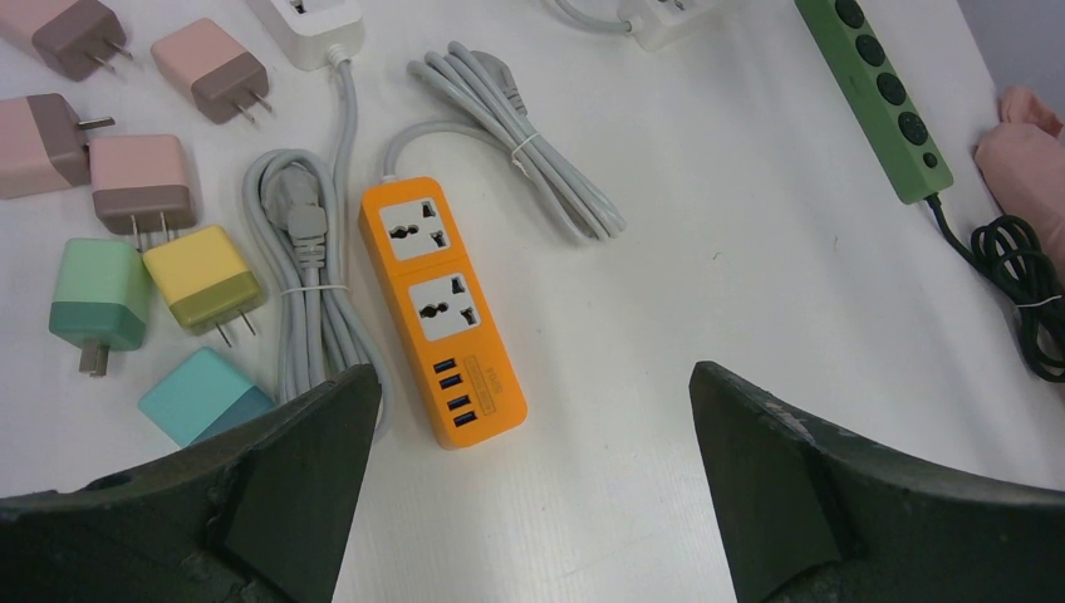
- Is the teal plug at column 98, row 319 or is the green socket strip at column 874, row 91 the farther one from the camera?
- The green socket strip
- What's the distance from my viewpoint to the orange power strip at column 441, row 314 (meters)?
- Approx. 0.307 meters
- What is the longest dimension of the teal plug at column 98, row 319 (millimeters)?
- Approx. 63 millimeters
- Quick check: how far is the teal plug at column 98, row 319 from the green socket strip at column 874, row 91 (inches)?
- Approx. 24.9 inches
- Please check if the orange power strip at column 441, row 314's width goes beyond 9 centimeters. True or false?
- False
